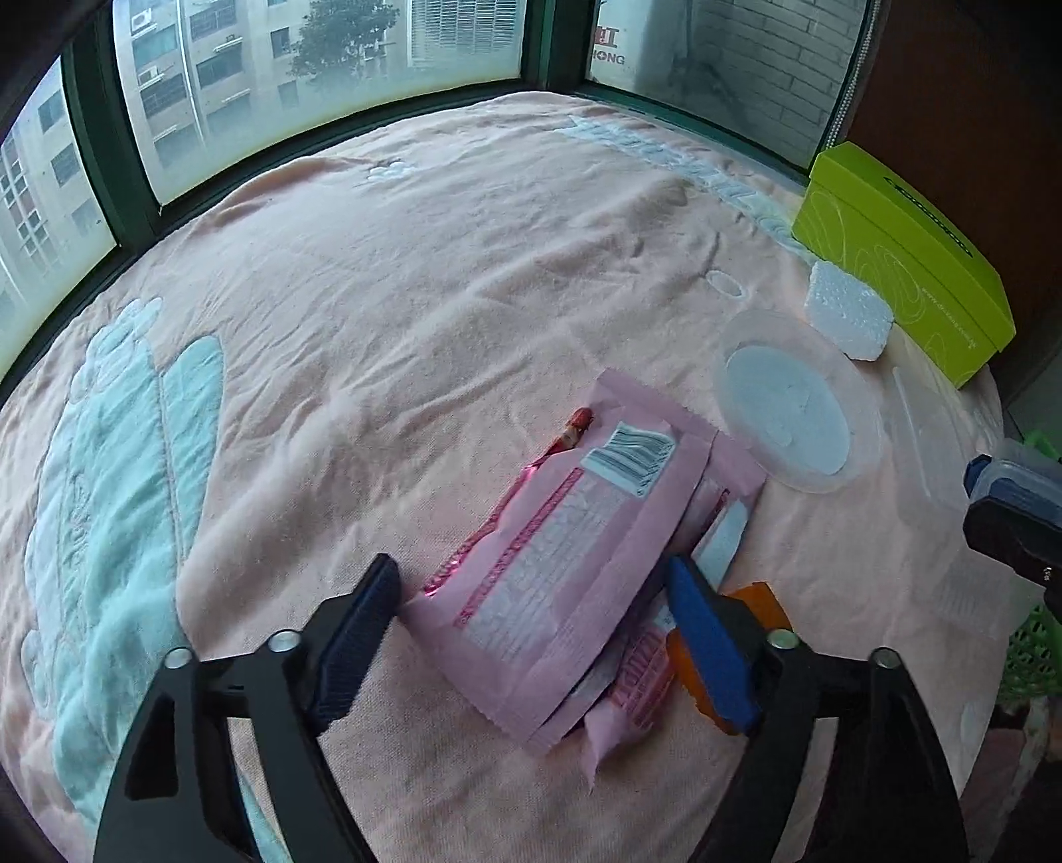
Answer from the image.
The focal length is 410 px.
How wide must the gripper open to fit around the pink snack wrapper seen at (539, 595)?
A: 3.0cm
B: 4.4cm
B
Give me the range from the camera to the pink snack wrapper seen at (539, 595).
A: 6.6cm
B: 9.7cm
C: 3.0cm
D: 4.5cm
B
